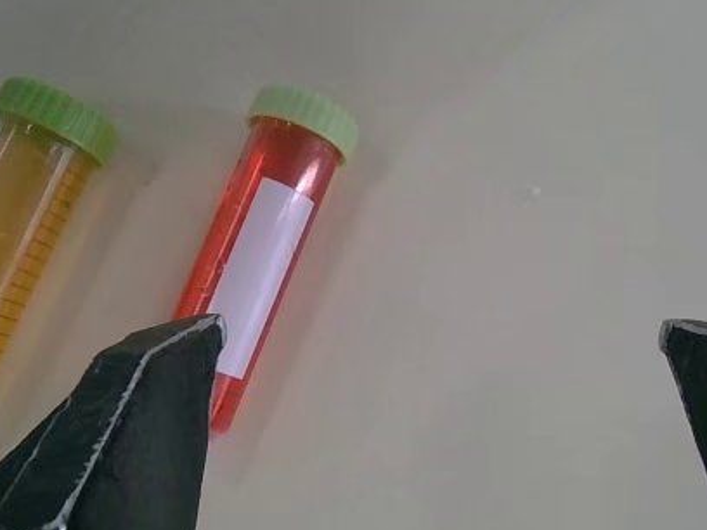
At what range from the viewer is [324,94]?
0.23 m

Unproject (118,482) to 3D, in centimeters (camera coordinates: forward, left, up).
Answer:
(6.6, 2.2, -2.1)

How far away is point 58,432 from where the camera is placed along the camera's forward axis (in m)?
0.07

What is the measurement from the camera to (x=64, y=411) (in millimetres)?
69

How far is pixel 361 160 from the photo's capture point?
232mm

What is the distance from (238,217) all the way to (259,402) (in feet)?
0.19

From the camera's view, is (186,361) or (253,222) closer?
(186,361)

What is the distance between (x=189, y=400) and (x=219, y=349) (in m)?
0.01

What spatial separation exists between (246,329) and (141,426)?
0.13m

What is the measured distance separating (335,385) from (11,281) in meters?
0.10

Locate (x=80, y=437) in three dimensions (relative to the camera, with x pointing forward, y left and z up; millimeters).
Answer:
(65, 25, -16)

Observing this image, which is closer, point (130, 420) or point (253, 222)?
point (130, 420)

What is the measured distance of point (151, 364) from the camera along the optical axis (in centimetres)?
7.6

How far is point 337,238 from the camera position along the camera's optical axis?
22.5 centimetres

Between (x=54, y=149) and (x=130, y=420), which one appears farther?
(x=54, y=149)

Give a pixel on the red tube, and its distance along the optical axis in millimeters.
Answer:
[260,265], 201 millimeters

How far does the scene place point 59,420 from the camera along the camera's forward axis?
6.8 centimetres

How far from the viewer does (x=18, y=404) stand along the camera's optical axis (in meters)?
0.20
